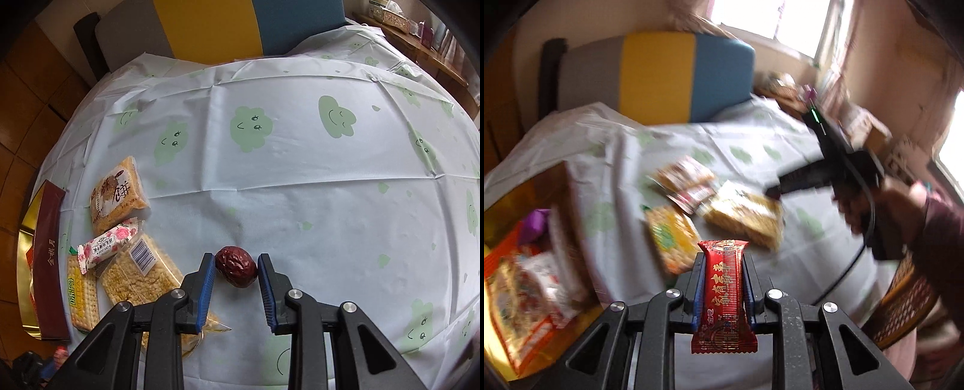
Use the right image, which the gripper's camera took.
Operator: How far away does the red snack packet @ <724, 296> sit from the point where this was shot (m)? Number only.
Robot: 0.090
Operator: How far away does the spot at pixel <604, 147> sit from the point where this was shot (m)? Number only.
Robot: 0.321
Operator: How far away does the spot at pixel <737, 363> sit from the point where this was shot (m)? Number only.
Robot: 0.132
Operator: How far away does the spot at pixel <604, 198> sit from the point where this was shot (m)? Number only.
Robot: 0.238
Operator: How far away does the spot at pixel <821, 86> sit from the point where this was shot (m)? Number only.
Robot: 1.251
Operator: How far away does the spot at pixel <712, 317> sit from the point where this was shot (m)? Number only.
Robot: 0.083
